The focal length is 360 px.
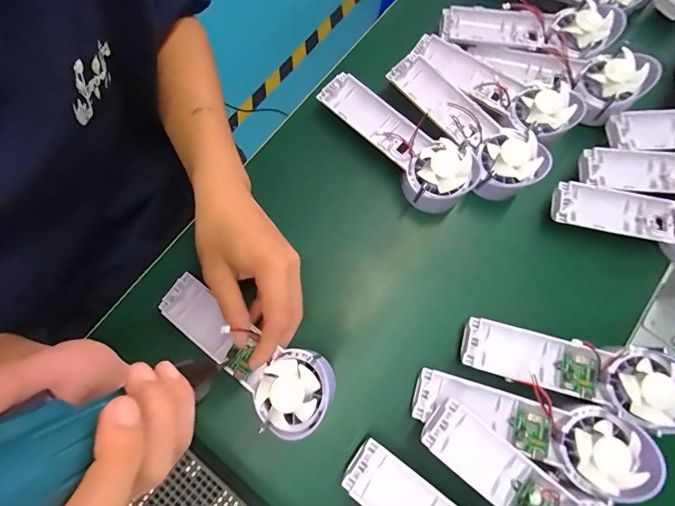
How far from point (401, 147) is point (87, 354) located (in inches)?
12.04

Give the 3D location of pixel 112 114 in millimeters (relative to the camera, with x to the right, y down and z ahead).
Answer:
(-192, -119, 306)

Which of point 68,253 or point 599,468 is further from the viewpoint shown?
point 68,253

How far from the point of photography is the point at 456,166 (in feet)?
1.04

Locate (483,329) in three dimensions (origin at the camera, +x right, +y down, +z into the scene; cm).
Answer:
(12.8, 6.7, 31.9)

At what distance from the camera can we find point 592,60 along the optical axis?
0.36 m

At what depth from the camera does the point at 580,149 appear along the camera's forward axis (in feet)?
1.17

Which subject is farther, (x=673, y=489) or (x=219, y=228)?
(x=673, y=489)

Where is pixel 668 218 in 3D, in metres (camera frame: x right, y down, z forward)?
(0.314, -0.033, 0.340)

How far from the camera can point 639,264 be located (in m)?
0.40

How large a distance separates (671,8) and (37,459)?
0.66 m

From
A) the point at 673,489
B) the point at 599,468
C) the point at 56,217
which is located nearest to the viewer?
the point at 599,468

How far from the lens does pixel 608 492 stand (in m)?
0.27

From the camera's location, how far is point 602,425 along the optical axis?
0.28 m

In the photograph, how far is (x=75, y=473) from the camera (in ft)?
0.46

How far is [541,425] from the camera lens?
29.5 centimetres

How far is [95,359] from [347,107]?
1.020ft

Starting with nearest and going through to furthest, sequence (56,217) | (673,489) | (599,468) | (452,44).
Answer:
1. (599,468)
2. (56,217)
3. (452,44)
4. (673,489)

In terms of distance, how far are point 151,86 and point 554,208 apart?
39.5cm

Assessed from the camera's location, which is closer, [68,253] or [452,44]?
[68,253]

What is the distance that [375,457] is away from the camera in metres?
0.29

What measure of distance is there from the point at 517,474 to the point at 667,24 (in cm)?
51.5

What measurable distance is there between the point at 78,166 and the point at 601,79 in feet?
1.61
